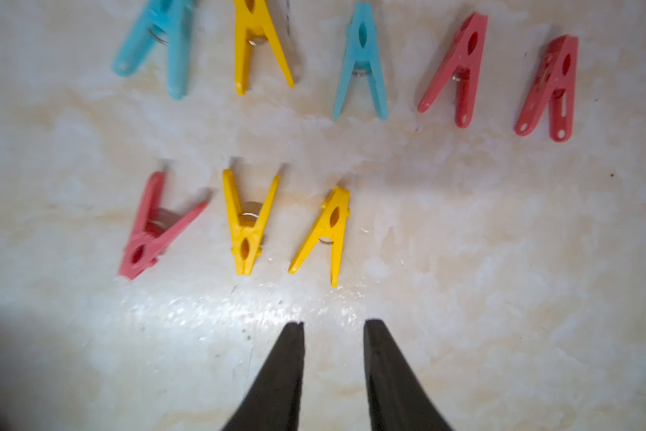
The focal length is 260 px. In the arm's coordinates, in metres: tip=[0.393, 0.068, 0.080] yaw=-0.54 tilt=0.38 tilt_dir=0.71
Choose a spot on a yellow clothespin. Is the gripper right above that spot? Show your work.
Yellow clothespin: pixel (255, 27)
Going straight down, the gripper lands at: (317, 267)
Gap right in the image ≈ -0.034 m
Gap up in the image ≈ 0.124 m
Image right, in the arm's axes = (cos(yaw), sin(yaw)) = (cos(-0.54), sin(-0.54)) = (0.858, -0.514)
Image up, in the arm's axes = (-sin(yaw), cos(yaw)) = (0.514, 0.858)
Move = gap right × image right + gap up × image up = -0.034 × (0.858, -0.514) + 0.124 × (0.514, 0.858) = (0.035, 0.124) m
Target = tip + move = (0.393, 0.068) + (0.035, 0.124) = (0.428, 0.192) m
Distance to move = √(0.035² + 0.124²) = 0.129 m
Lined up (within 0.02 m)? 0.129 ≥ 0.02, so no
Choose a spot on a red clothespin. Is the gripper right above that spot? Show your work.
Red clothespin: pixel (462, 61)
Going straight down, the gripper lands at: (317, 267)
Gap right in the image ≈ 0.079 m
Gap up in the image ≈ 0.114 m
Image right, in the arm's axes = (cos(yaw), sin(yaw)) = (cos(-0.54), sin(-0.54)) = (0.858, -0.514)
Image up, in the arm's axes = (-sin(yaw), cos(yaw)) = (0.514, 0.858)
Move = gap right × image right + gap up × image up = 0.079 × (0.858, -0.514) + 0.114 × (0.514, 0.858) = (0.126, 0.057) m
Target = tip + move = (0.393, 0.068) + (0.126, 0.057) = (0.519, 0.125) m
Distance to move = √(0.126² + 0.057²) = 0.138 m
Lined up (within 0.02 m)? 0.138 ≥ 0.02, so no
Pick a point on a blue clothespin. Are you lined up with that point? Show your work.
Blue clothespin: pixel (163, 22)
Going straight down, the gripper lands at: (317, 267)
Gap right in the image ≈ -0.077 m
Gap up in the image ≈ 0.123 m
Image right, in the arm's axes = (cos(yaw), sin(yaw)) = (cos(-0.54), sin(-0.54)) = (0.858, -0.514)
Image up, in the arm's axes = (-sin(yaw), cos(yaw)) = (0.514, 0.858)
Move = gap right × image right + gap up × image up = -0.077 × (0.858, -0.514) + 0.123 × (0.514, 0.858) = (-0.003, 0.145) m
Target = tip + move = (0.393, 0.068) + (-0.003, 0.145) = (0.390, 0.213) m
Distance to move = √((-0.003)² + 0.145²) = 0.145 m
Lined up (within 0.02 m)? 0.145 ≥ 0.02, so no
